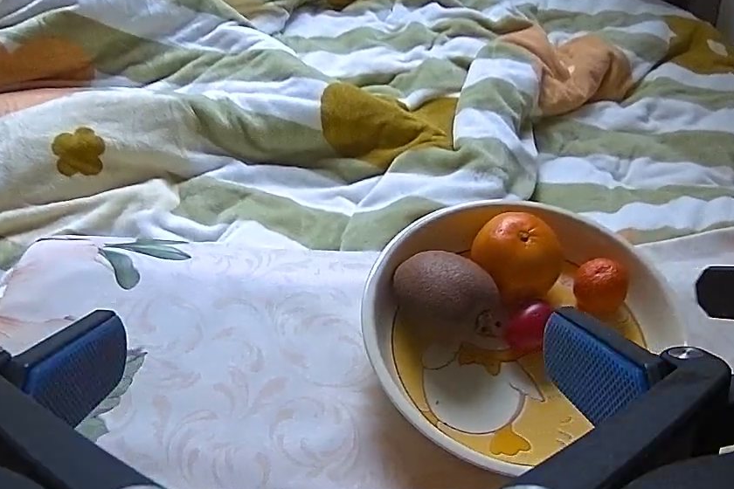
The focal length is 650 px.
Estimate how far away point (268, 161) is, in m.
0.773
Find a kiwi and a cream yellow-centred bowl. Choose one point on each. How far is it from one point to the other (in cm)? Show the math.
Kiwi: pixel (444, 288), depth ≈ 34.7 cm
Cream yellow-centred bowl: pixel (502, 414), depth ≈ 32.8 cm
Difference in the image plane ≈ 7.5 cm
Depth difference = 34.7 − 32.8 = 1.9 cm
Straight-line distance = √(difference in the image plane² + depth difference²) = √(7.5² + 1.9²) = 7.7 cm
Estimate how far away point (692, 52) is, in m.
1.036
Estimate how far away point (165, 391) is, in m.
0.335
